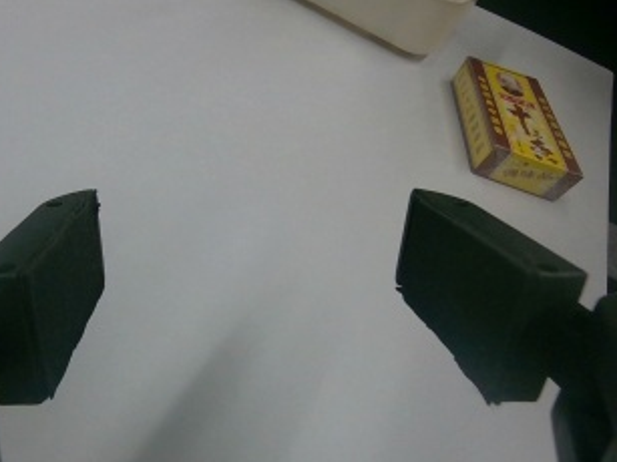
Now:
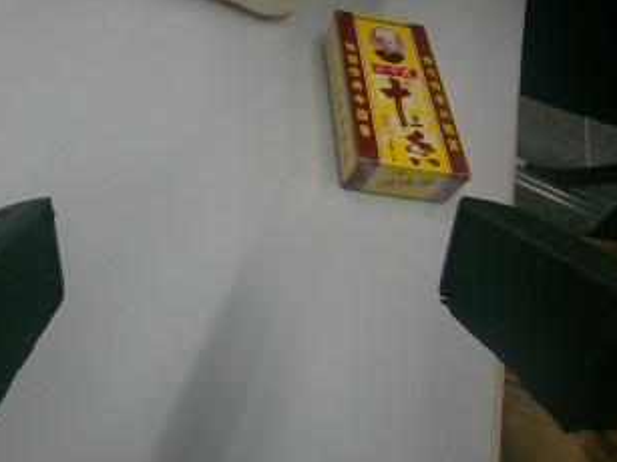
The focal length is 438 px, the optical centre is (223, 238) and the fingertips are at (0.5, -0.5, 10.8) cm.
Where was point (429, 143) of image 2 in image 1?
[548, 148]
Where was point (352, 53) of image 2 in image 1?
[483, 83]
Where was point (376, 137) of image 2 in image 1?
[507, 135]
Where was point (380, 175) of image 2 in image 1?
[508, 164]
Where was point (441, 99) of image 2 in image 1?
[555, 125]
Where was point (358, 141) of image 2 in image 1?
[494, 135]
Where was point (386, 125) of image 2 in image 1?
[514, 131]
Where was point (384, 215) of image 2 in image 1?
[506, 198]
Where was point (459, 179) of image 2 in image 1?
[573, 178]
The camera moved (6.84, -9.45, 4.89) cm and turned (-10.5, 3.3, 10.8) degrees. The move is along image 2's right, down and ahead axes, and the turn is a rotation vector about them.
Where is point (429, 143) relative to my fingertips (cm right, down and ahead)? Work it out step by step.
In image 1: (548, 148)
Lens distortion: small
Corrected for the turn = (548, 148) rotated by (10.5, -3.3, -10.8) degrees = (501, 6)
Shift in y = 6 − 143 = -137 px
Pixels from centre = 6 − 238 = -232 px
Depth = (focal length × move down − pixels from centre × move ahead) / shift = (438 × (-9.45) − (-232) × 4.89) / (-137) = (-4139.1 − (-1134.48)) / (-137) = -3004.62 / (-137) = 21.9 cm
Right of the camera = (x − centre x) × depth / focal length = (429 − 223) × 21.9 / 438 = 10.3 cm
Down from the camera = (y − centre y) × depth / focal length = (143 − 238) × 21.9 / 438 = -4.8 cm
Offset = (right, down, depth) − fingertips = (10.3, -4.8, 21.9) − (0.5, -0.5, 10.8) = (9.8, -4.3, 11.1) cm
Between the fingers? no
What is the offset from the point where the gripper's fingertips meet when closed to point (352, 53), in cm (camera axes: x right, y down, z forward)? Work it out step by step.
In image 1: (483, 83)
Lens distortion: small
Corrected for the turn = (483, 83) rotated by (10.5, -3.3, -10.8) degrees = (430, -56)
Shift in y = -56 − 53 = -109 px
Pixels from centre = -56 − 238 = -294 px
Depth = (focal length × move down − pixels from centre × move ahead) / shift = (438 × (-9.45) − (-294) × 4.89) / (-109) = (-4139.1 − (-1437.66)) / (-109) = -2701.44 / (-109) = 24.8 cm
Right of the camera ≈ 7.4 cm
Down from the camera ≈ -10.6 cm
Offset = (right, down, depth) − fingertips = (7.4, -10.6, 24.8) − (0.5, -0.5, 10.8) = (6.9, -10.1, 14.0) cm
Between the fingers? no
